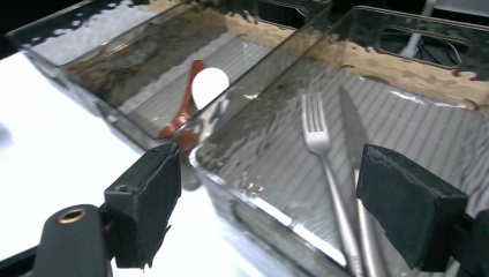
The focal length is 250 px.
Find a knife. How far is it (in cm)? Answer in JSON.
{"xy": [353, 135], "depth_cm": 25.2}
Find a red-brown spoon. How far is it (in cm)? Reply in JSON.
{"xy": [183, 112], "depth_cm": 28.2}
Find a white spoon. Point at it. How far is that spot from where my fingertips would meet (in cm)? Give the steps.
Where the fingertips would meet: pixel (264, 153), depth: about 11.2 cm
White spoon: pixel (209, 87), depth: about 30.2 cm
Forward = object depth - fingertip depth = 30.2 - 11.2 = 19.0 cm
Right of the fingertips: about -5.1 cm
Down from the fingertips: about -6.8 cm
Total distance = sqrt(forward^2 + right^2 + down^2) = sqrt(19.0^2 + (-5.1)^2 + (-6.8)^2) = 20.8 cm
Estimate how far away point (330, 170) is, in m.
0.23
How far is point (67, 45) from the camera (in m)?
0.38
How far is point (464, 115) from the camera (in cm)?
25.3
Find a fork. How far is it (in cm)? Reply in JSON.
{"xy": [323, 156], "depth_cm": 23.8}
